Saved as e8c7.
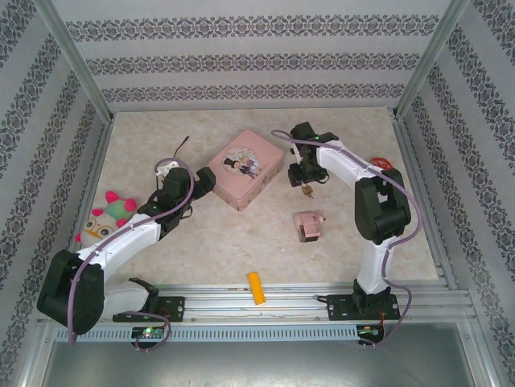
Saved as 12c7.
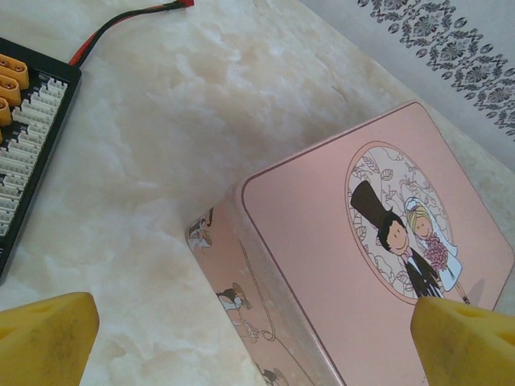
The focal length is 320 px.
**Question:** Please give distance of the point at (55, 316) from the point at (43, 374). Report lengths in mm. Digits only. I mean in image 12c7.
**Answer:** 12

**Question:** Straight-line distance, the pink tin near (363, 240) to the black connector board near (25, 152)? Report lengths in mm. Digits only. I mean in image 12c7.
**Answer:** 208

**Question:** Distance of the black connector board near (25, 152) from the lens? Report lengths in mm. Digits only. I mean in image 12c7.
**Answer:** 180

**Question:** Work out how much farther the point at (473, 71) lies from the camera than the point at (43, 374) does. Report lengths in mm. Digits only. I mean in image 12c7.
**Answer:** 402

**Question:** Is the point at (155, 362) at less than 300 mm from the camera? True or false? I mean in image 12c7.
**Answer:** True

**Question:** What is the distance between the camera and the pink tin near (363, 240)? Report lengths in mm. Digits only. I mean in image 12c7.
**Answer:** 196

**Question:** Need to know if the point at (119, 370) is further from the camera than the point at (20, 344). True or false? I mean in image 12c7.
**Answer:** True

